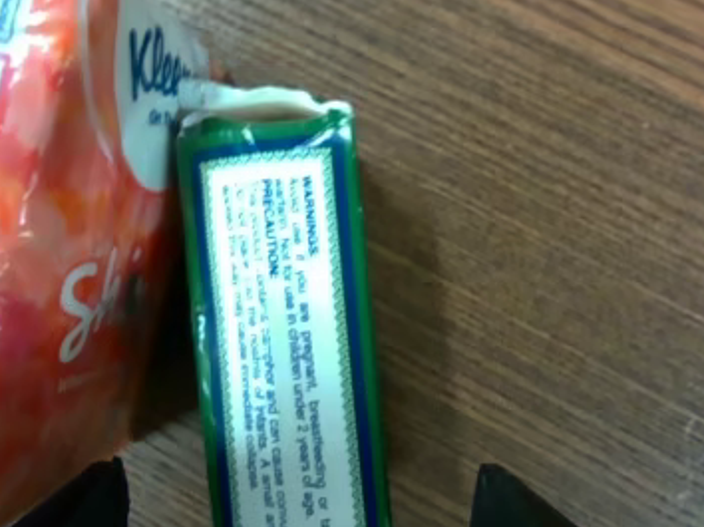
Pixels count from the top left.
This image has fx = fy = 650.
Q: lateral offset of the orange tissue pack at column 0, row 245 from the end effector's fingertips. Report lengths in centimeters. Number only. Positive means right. -3.2
